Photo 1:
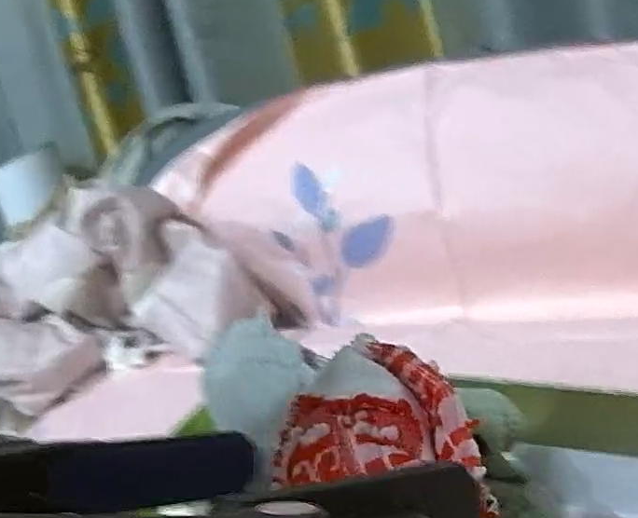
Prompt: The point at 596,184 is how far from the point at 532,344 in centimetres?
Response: 13.9 centimeters.

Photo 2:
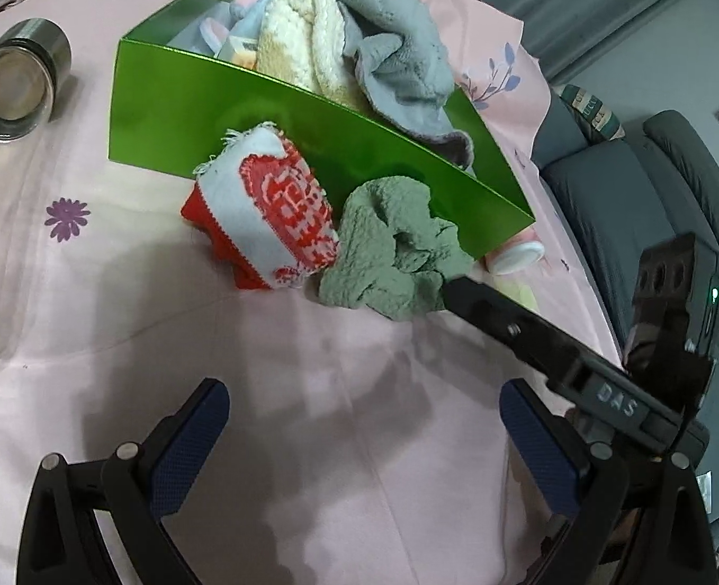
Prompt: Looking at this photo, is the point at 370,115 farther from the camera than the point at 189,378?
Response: Yes.

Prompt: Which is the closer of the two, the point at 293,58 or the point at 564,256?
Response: The point at 293,58.

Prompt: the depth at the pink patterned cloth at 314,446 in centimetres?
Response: 12.5 centimeters.

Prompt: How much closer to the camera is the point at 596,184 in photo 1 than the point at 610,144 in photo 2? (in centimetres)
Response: 33.3 centimeters.

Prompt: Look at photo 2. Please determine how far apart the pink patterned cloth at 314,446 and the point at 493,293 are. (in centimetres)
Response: 10.2 centimeters.

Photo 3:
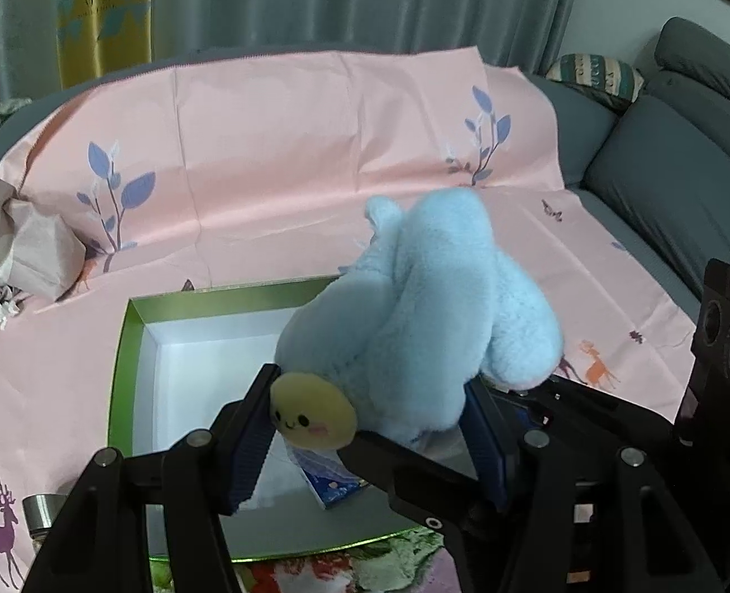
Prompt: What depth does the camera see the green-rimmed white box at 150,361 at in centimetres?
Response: 26.0 centimeters.

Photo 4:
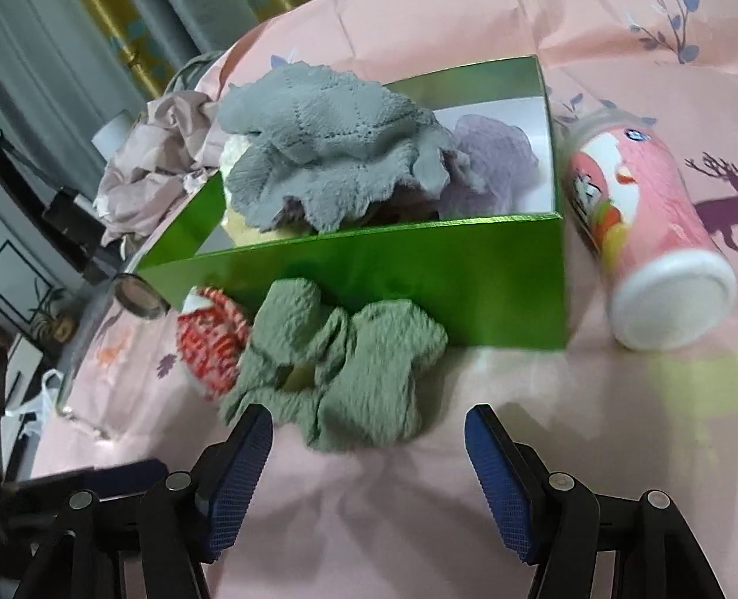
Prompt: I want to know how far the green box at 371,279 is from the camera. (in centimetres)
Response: 14.0 centimeters.

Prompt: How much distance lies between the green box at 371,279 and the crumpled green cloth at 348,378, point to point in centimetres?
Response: 3.9 centimeters.

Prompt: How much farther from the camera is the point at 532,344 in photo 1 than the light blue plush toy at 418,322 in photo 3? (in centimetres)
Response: 29.2 centimeters.

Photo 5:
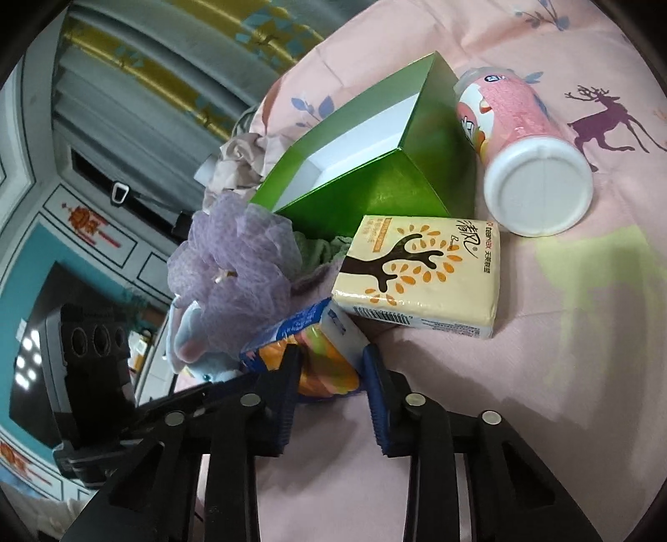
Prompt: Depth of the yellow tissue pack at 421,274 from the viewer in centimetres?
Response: 9.9 centimeters.

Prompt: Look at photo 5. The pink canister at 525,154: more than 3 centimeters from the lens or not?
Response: Yes.

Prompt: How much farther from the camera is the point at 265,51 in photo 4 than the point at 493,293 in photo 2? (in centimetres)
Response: 33.3 centimeters.

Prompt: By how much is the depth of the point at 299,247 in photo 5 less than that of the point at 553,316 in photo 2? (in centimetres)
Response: 16.1 centimeters.

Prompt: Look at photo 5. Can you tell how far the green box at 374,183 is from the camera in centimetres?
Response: 11.5 centimeters.

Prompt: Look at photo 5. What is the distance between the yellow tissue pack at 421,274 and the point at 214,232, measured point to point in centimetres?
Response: 13.3 centimeters.

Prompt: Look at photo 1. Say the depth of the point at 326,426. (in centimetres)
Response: 11.1 centimeters.

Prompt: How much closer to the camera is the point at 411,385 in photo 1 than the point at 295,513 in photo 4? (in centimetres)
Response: 2.1 centimeters.

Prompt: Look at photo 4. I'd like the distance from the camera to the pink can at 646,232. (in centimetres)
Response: 9.7 centimeters.

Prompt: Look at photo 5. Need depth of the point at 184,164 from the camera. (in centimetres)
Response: 122.2 centimeters.

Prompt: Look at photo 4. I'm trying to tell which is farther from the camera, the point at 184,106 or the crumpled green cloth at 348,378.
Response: The point at 184,106.

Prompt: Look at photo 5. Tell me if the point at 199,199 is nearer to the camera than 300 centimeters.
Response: Yes.

